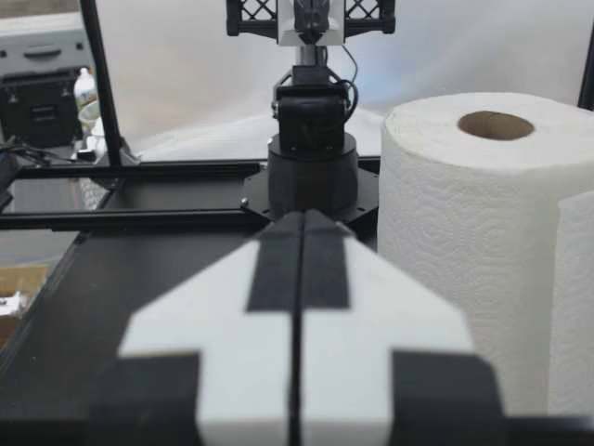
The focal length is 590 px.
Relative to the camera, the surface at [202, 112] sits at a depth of 102 centimetres.
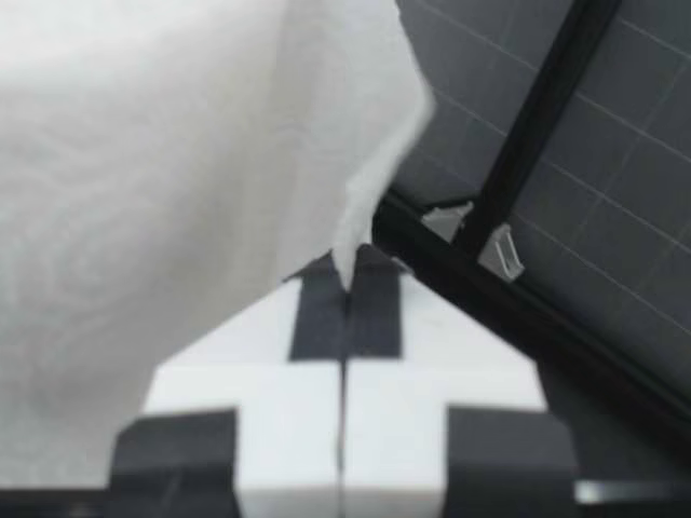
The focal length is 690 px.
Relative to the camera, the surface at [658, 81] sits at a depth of 40 centimetres.
